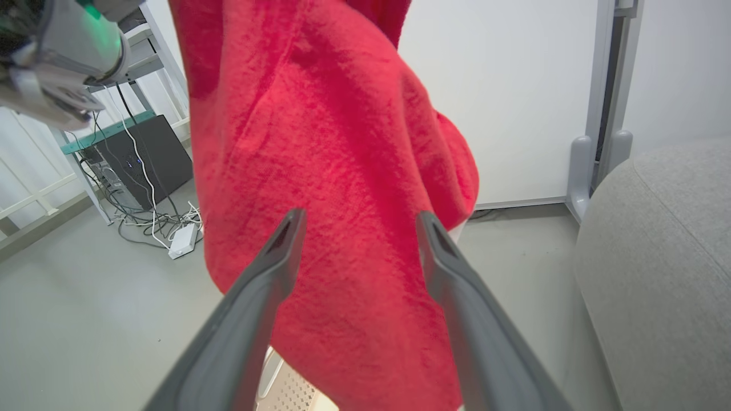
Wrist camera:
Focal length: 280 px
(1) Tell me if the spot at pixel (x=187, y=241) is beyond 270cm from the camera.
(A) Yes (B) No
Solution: B
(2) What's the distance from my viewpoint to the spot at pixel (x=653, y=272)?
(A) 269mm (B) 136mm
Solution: A
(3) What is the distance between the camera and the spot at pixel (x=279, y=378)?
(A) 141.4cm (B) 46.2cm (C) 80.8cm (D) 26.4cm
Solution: B
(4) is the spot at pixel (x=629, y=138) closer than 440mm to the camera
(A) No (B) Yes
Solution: A
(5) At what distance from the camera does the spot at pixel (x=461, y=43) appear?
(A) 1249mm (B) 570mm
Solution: B
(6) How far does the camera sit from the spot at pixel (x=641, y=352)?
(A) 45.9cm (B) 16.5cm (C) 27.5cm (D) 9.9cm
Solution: C
